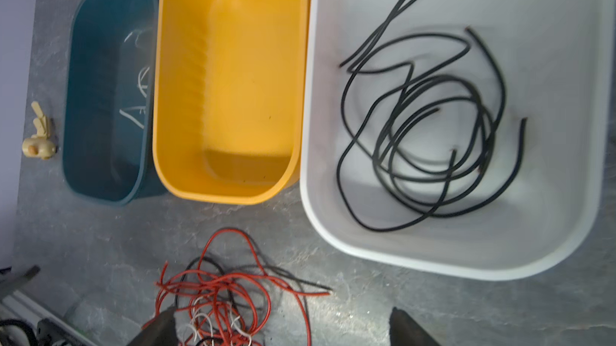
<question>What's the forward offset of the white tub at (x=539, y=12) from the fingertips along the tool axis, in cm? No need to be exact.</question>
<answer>Approx. 15 cm.</answer>
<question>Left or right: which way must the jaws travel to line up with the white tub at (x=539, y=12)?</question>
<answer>It's right for the white tub at (x=539, y=12).</answer>
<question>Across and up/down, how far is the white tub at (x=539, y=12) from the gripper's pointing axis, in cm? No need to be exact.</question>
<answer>It's 19 cm right and 11 cm up.</answer>
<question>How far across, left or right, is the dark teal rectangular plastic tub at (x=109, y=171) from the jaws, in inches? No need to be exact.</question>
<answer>10 in left.</answer>
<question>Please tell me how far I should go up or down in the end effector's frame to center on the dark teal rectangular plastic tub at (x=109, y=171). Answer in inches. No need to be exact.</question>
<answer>Move the gripper 3 in down.</answer>
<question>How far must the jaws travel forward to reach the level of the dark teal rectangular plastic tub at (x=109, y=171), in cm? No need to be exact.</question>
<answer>Around 28 cm to go.</answer>
